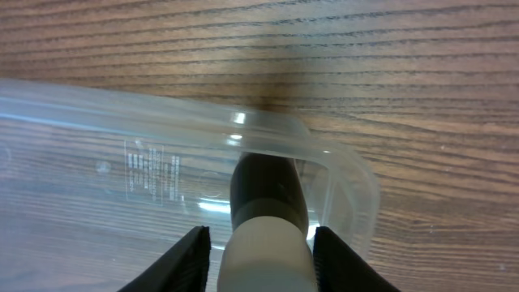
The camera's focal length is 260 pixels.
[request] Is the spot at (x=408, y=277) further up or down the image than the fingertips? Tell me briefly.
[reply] In the image, the spot at (x=408, y=277) appears further down.
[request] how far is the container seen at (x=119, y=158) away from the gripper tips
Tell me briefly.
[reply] Around 147mm to the container.
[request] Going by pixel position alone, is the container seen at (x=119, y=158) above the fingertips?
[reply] Yes.
